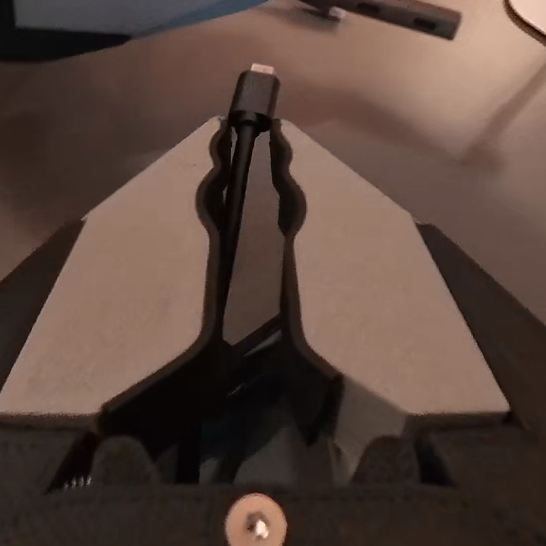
1. Say whether the surface at column 73, row 238 sits closer to the lens than the surface at column 83, row 432 does. Return JSON.
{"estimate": false}
2. From where the camera stands, is the surface at column 9, row 438 or the surface at column 289, row 183 closer? Return JSON.
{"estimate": "surface at column 9, row 438"}
3. Calculate the distance from the surface at column 83, row 432 to the surface at column 9, row 438. (Unit: centimetres) Return JSON.
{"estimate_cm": 0.8}
